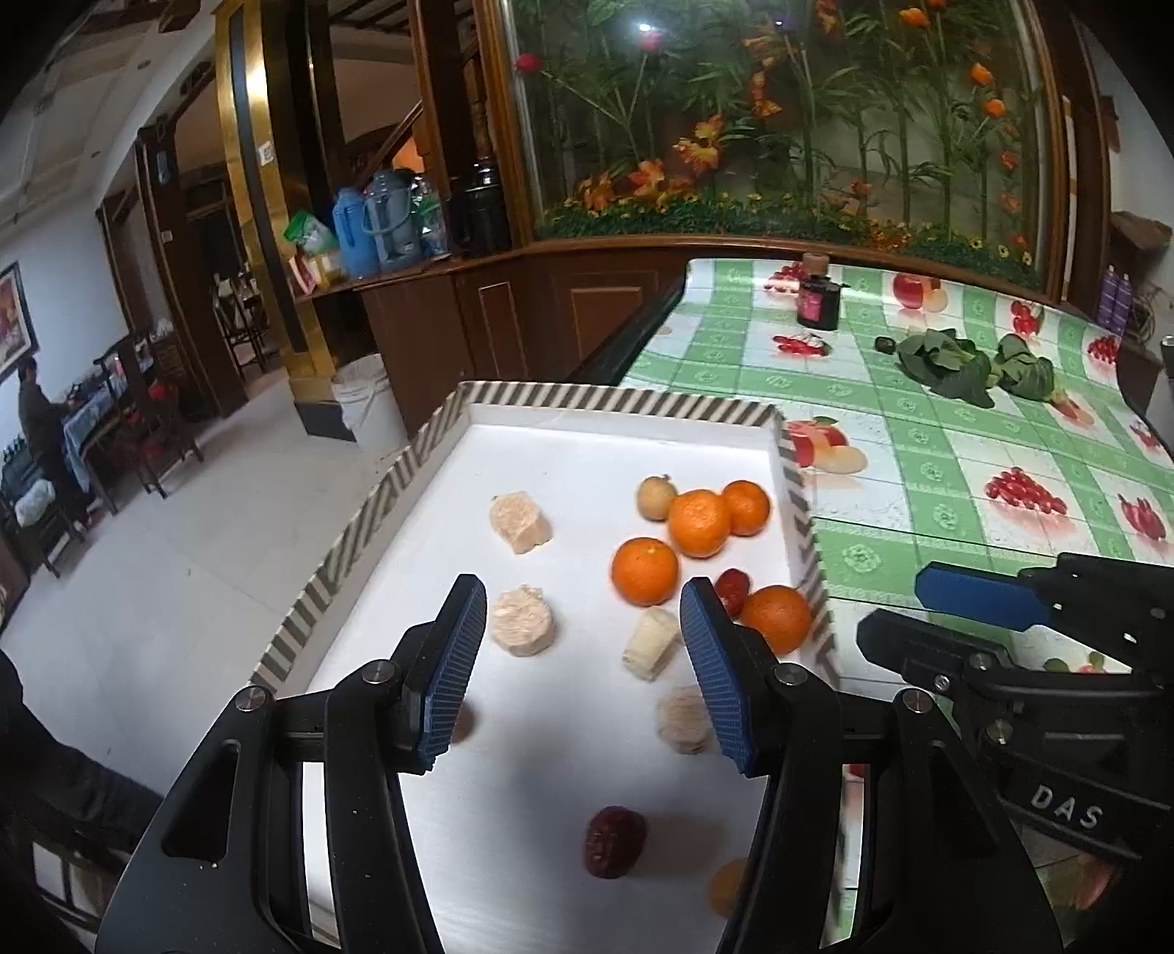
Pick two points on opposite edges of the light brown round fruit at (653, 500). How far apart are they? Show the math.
Real size: about 2.5 cm
Endpoints: (645, 518), (665, 475)
Size in the image = sqrt((665 - 645)^2 + (518 - 475)^2) = 47 px
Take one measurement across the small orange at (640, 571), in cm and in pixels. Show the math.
Real size: about 3.1 cm
Endpoints: (610, 571), (679, 571)
Size in the image = 679 - 610 = 69 px
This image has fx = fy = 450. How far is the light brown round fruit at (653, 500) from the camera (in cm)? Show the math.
Distance from the camera = focal length * real size / size in the image = 450 * 2.5 / 47 = 23.9 cm
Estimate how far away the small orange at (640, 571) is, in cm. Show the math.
Distance from the camera = focal length * real size / size in the image = 450 * 3.1 / 69 = 20.2 cm
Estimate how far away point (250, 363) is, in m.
3.246
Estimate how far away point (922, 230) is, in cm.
90.5
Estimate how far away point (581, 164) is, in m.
1.146
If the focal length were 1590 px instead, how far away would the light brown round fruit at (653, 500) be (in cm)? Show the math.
Distance from the camera = focal length * real size / size in the image = 1590 * 2.5 / 47 = 84.6 cm
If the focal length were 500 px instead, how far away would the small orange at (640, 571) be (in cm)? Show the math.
Distance from the camera = focal length * real size / size in the image = 500 * 3.1 / 69 = 22.5 cm
